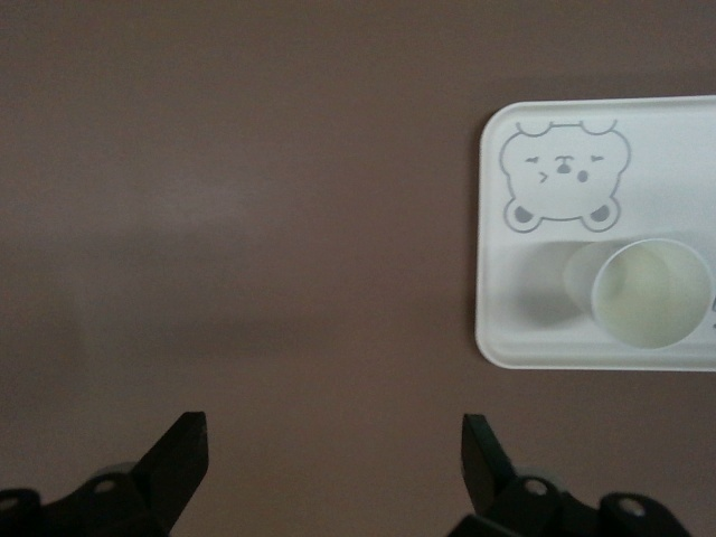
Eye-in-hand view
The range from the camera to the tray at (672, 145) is 345 millimetres.
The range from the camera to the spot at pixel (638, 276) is 364 millimetres.
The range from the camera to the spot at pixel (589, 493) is 399 millimetres.
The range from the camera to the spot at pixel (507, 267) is 371 millimetres.
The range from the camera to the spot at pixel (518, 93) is 351 millimetres.
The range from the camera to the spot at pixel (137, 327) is 415 millimetres.
